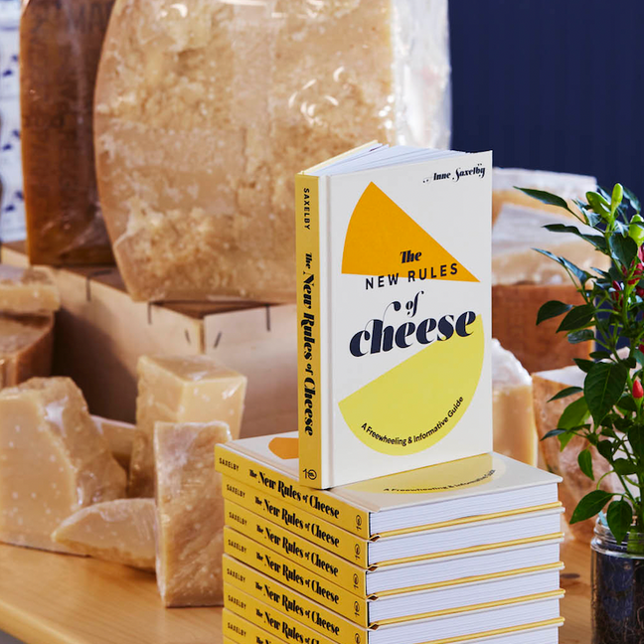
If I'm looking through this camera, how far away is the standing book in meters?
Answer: ~1.18 meters
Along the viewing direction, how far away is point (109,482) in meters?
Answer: ~1.57 meters
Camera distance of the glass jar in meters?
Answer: ~1.28 meters
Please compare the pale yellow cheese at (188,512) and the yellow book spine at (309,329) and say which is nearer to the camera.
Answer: the yellow book spine
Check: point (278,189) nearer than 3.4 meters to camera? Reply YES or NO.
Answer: YES
